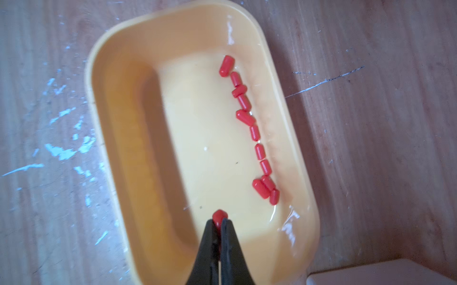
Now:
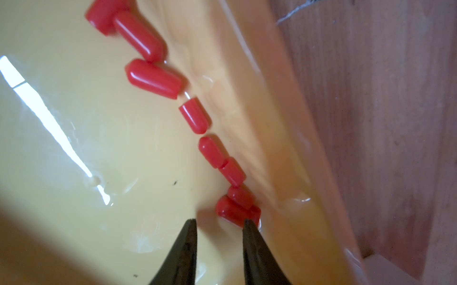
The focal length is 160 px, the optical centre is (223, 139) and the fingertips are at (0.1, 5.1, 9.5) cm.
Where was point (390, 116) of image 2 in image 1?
[388, 140]
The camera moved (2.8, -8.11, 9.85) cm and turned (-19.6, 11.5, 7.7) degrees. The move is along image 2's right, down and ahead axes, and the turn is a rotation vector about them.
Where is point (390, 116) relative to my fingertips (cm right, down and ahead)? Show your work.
Same point in image 1: (388, 140)
Lens distortion: small
Without the rotation = (388, 140) rotated by (19.6, -11.5, -7.7) degrees = (337, 69)
Shift in x = 337 − 390 = -53 px
Pixels from centre = 337 − 223 = 114 px
Depth = (focal length × move right − pixels from centre × move ahead) ÷ shift = (160 × 2.8 − 114 × 9.85) ÷ (-53) = (448 − 1122.9) ÷ (-53) = -674.9 ÷ (-53) = 12.7 cm
Right of the camera = (x − centre x) × depth ÷ focal length = (390 − 223) × 12.7 ÷ 160 = 13.3 cm
Down from the camera = (y − centre y) × depth ÷ focal length = (116 − 139) × 12.7 ÷ 160 = -1.8 cm
Offset = (right, down, depth) − fingertips = (13.3, -1.8, 12.7) − (0.1, 5.1, 9.5) = (13.2, -6.9, 3.2) cm
Would the fingertips close on that exact spot? no
